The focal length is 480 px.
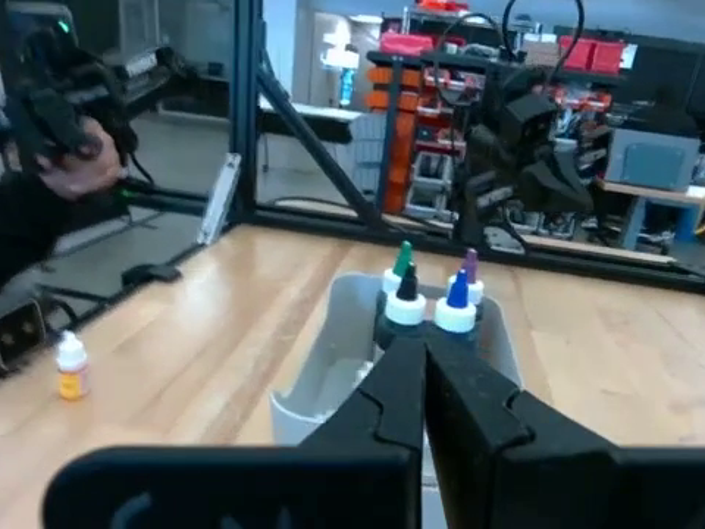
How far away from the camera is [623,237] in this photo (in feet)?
8.04

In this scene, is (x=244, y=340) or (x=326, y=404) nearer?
(x=326, y=404)

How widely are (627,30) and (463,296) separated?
15.319 feet

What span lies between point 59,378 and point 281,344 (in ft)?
0.56

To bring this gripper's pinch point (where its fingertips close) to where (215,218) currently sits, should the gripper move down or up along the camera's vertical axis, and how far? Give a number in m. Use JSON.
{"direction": "up", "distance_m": 0.084}

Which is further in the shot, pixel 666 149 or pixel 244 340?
pixel 666 149

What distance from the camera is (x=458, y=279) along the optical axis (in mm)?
316

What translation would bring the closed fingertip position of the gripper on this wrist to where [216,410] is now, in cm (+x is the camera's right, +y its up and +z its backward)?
(-11.4, -8.7, -24.0)

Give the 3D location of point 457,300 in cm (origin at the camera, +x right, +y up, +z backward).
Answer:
(7.1, -2.4, -31.7)

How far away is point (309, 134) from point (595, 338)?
46.2 centimetres

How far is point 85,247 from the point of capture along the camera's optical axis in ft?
8.86

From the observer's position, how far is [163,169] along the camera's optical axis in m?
3.58

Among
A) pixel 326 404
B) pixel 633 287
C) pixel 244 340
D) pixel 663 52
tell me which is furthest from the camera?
pixel 663 52

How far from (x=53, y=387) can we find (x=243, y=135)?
452mm

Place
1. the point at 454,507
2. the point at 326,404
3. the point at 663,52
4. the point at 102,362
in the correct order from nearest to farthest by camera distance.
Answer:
the point at 454,507, the point at 326,404, the point at 102,362, the point at 663,52

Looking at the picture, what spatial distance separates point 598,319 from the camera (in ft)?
1.81

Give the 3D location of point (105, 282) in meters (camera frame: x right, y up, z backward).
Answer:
(-1.182, -0.088, -2.321)

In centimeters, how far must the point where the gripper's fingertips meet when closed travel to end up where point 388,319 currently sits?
21.9

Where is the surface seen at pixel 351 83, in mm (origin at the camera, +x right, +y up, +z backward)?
(-1, 1506, -3952)

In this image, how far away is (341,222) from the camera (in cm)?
75.7

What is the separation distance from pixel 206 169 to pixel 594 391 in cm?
359.2

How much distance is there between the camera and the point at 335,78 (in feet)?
13.12

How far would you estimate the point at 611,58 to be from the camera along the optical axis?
198.9 cm

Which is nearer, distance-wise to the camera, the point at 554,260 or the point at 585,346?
the point at 585,346

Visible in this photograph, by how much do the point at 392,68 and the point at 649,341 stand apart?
7.435 ft

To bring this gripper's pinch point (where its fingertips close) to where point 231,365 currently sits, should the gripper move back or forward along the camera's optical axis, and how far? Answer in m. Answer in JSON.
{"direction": "forward", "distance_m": 0.294}

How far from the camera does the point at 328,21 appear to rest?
154.70 inches
